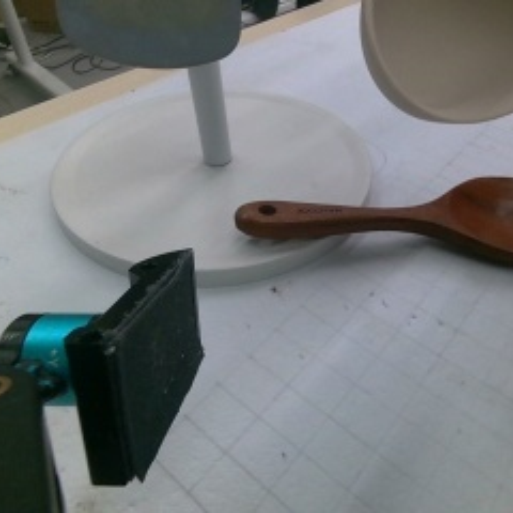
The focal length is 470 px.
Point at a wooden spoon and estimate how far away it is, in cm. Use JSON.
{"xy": [501, 216], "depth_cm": 28.8}
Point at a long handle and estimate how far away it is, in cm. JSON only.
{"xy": [268, 219], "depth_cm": 24.6}
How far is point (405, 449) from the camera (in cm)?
19.2
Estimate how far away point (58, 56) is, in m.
1.844
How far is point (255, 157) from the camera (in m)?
0.319
